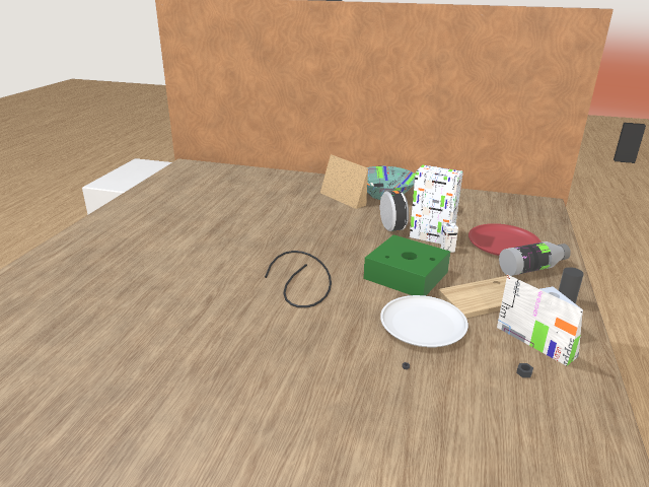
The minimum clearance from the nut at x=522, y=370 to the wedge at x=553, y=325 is 5 centimetres.
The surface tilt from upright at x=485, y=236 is 88°.
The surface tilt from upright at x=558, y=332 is 0°.
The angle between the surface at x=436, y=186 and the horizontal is 90°.
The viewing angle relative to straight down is 62°.
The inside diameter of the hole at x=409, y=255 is 3 centimetres.
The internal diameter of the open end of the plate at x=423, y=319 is 13 centimetres.
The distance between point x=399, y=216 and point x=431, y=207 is 7 centimetres.
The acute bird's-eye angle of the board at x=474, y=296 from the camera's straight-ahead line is 70°.
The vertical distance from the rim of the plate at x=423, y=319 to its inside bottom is 1 centimetre.
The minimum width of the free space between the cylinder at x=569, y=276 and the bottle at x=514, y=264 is 7 centimetres.
